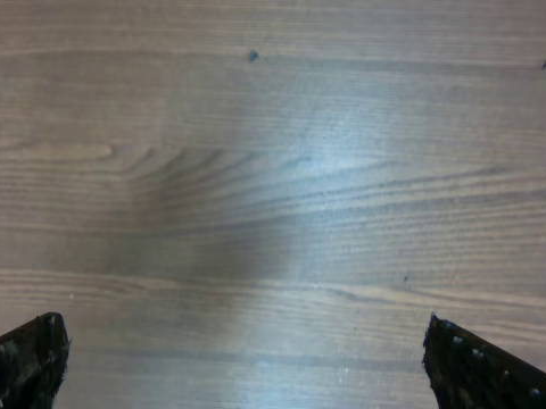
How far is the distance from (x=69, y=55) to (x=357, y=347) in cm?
38.9

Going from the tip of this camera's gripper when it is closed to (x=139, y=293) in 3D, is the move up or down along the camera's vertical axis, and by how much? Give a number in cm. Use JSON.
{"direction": "down", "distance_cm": 5.1}

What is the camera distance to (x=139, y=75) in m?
0.338

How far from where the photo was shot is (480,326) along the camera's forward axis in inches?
14.36

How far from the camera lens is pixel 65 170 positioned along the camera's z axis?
0.337 metres

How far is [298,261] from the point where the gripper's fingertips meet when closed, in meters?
0.260

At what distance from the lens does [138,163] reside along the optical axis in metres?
0.341

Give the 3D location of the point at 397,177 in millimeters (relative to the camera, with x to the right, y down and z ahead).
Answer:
(117, -25, 354)

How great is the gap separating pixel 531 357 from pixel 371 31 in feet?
1.143

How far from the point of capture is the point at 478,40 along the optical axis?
35.3cm

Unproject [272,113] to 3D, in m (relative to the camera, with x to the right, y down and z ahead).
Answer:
(-0.001, -0.085, 0.346)

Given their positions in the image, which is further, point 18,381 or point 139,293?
point 139,293

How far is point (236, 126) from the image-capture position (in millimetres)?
344

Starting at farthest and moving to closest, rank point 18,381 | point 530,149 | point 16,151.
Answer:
1. point 530,149
2. point 16,151
3. point 18,381

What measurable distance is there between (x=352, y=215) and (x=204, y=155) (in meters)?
0.150

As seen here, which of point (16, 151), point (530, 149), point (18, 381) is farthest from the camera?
point (530, 149)

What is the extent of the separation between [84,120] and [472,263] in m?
0.392

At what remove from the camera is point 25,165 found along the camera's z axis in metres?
0.335

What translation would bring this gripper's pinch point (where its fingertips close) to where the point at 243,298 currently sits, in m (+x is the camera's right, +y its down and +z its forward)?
(-0.021, 0.056, 0.256)

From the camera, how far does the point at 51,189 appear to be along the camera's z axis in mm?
337

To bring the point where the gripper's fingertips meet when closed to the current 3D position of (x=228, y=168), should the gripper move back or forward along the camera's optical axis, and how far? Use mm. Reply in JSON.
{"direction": "forward", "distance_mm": 251}

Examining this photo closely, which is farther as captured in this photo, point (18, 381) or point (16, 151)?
point (16, 151)

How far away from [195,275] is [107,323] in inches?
3.82

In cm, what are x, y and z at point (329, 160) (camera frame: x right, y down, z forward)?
(5.2, -4.1, 35.0)

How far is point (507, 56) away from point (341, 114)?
16.4cm

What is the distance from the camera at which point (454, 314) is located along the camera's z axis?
363 mm
